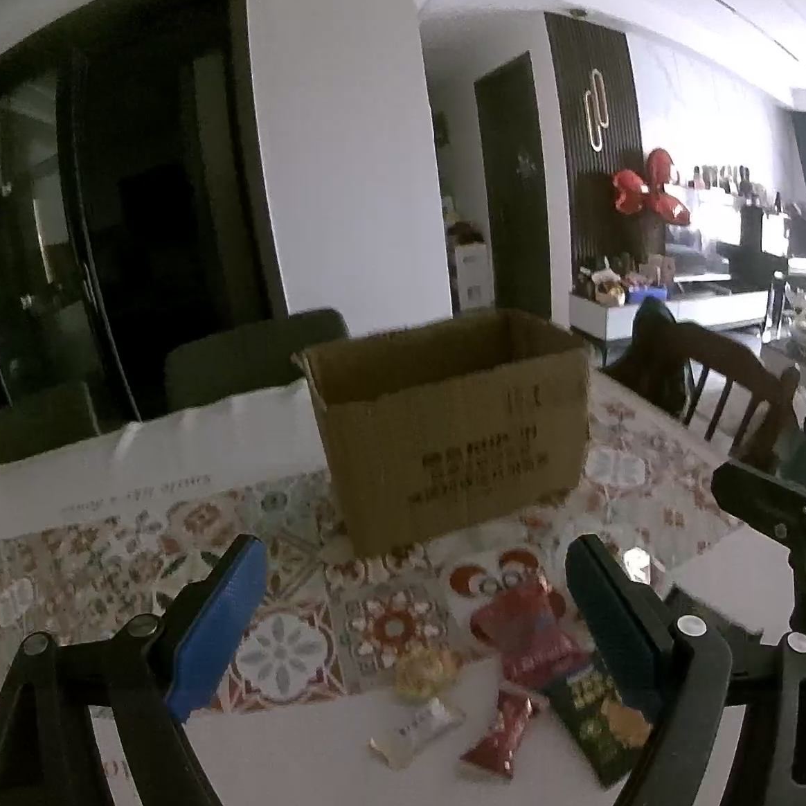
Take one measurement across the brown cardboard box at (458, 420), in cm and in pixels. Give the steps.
Real size ≈ 20.1 cm
Edges: (436, 323), (482, 520)
Size in the image = √((482 − 436)² + (520 − 323)²) = 202 px
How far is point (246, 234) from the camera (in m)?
1.314
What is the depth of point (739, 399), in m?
1.863
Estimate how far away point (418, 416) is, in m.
0.302
